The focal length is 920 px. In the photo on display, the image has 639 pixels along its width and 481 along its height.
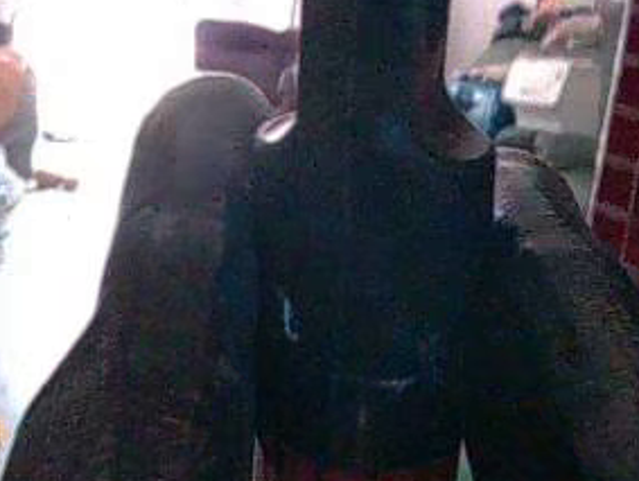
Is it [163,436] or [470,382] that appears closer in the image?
[163,436]

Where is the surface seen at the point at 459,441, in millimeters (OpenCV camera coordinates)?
(13, 19, 90)

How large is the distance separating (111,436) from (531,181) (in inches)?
1.92

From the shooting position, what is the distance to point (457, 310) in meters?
0.082

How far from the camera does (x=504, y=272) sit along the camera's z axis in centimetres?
8.0

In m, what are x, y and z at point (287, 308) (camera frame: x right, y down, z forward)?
(-0.003, 0.006, 0.083)

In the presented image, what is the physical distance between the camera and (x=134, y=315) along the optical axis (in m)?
0.067

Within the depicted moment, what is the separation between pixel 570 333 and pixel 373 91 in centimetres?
2.4

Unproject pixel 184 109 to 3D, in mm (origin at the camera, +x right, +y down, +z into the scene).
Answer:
(-13, -13, 89)

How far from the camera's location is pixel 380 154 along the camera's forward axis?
0.074m

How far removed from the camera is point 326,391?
0.276 ft

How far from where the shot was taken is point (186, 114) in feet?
0.289

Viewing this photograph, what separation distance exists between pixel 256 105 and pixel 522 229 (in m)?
0.030

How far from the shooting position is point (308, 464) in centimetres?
8.8

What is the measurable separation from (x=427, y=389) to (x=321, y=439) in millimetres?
11

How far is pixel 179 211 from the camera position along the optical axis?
7.7 centimetres

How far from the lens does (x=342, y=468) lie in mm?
87
